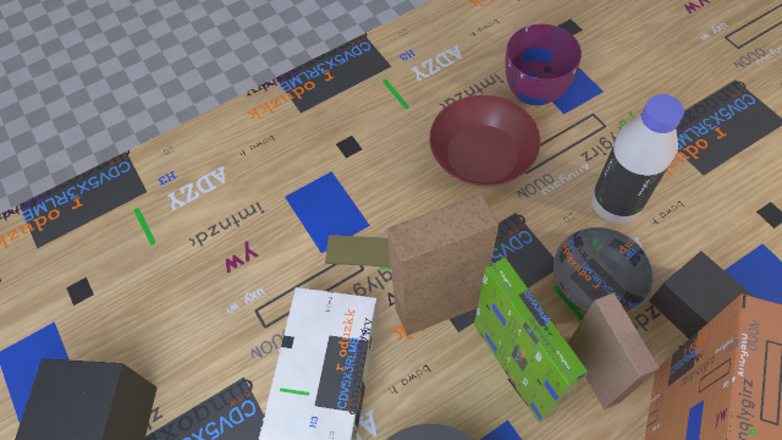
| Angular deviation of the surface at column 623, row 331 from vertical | 89° |
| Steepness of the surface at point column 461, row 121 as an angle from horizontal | 49° |
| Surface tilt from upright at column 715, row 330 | 0° |
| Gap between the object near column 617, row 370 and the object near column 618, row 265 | 1.4 cm |
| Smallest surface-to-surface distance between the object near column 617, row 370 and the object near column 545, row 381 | 3.9 cm |
